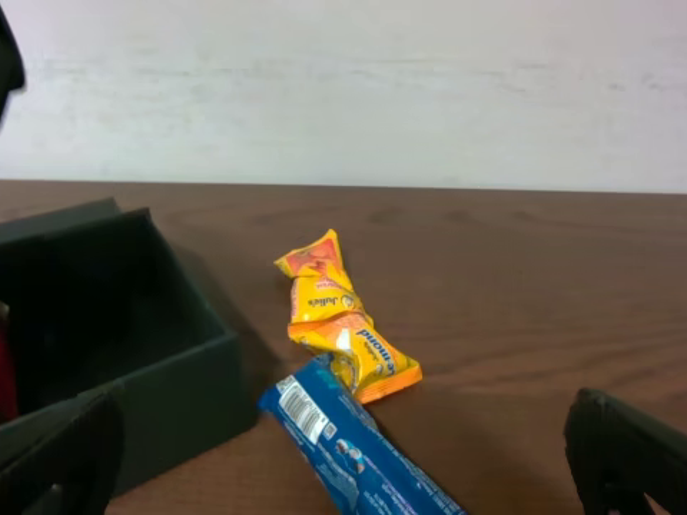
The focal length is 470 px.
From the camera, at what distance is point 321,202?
57.6cm

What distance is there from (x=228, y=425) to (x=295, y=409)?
4.7 cm

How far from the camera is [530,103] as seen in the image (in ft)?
1.839

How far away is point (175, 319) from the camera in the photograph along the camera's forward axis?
0.379 m

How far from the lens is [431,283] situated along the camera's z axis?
1.400ft

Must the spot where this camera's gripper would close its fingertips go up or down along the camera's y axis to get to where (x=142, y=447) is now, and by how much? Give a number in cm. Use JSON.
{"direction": "down", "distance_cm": 6.7}

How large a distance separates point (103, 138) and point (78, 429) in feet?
2.077

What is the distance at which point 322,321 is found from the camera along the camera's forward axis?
0.331 m

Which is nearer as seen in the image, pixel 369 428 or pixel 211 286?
pixel 369 428

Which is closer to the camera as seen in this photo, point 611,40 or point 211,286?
point 211,286

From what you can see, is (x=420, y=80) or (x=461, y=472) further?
(x=420, y=80)

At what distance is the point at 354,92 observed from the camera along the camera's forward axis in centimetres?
56.7

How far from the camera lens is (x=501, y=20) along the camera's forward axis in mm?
518

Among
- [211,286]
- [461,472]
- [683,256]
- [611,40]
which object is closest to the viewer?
[461,472]

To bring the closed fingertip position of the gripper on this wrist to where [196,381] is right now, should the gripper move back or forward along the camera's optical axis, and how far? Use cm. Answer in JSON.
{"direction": "forward", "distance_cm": 15.2}

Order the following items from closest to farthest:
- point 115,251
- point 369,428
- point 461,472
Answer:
point 369,428
point 461,472
point 115,251

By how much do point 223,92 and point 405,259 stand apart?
0.318 m

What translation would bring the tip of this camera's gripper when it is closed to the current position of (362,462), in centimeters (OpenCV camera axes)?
(1.1, 6.5, 13.1)

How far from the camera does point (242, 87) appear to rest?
1.880 feet

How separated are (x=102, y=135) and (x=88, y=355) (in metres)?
0.386

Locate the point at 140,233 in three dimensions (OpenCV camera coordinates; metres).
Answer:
(-0.165, -0.019, 0.374)

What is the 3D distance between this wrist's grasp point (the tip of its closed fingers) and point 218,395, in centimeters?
18.4

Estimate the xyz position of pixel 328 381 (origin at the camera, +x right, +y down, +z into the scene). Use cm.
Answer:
(-0.9, 7.1, 26.8)

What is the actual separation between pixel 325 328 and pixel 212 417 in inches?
3.71

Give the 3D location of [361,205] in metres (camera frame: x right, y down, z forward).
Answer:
(0.022, -0.064, 0.572)

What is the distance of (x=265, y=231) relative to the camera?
0.513 metres

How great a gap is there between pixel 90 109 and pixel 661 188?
0.751m
